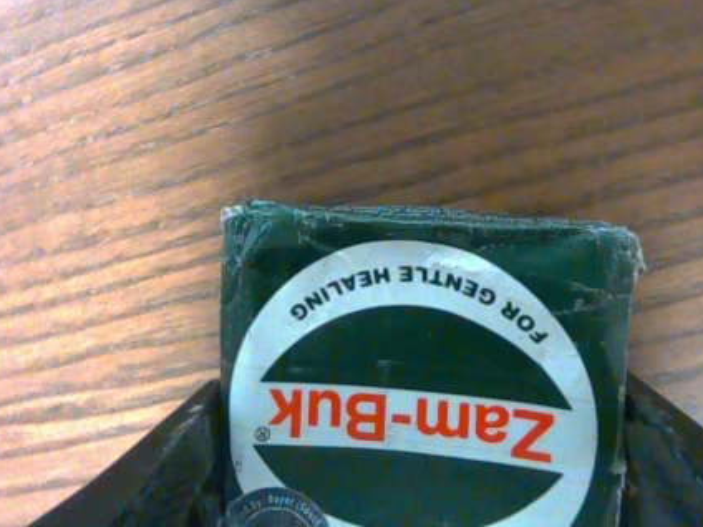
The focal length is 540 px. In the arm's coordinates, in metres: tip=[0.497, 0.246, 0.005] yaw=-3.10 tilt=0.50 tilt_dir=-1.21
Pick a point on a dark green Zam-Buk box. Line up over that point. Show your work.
Dark green Zam-Buk box: at (425, 322)
Spot straight below the gripper: (398, 423)
Gap right in the image ≈ 0.007 m
Gap up in the image ≈ 0.021 m
Image right, in the arm's axes = (cos(yaw), sin(yaw)) = (cos(-3.10), sin(-3.10)) = (-0.999, -0.042)
Image up, in the arm's axes = (-sin(yaw), cos(yaw)) = (0.042, -0.999)
Move = gap right * image right + gap up * image up = 0.007 * (-0.999, -0.042) + 0.021 * (0.042, -0.999) = (-0.006, -0.021) m
Target = tip + move = (0.497, 0.246) + (-0.006, -0.021) = (0.491, 0.225) m
Length of the move = sqrt((-0.006)^2 + (-0.021)^2) = 0.022 m
Lined up before the move (within 0.02 m)? 0.022 >= 0.02, so no
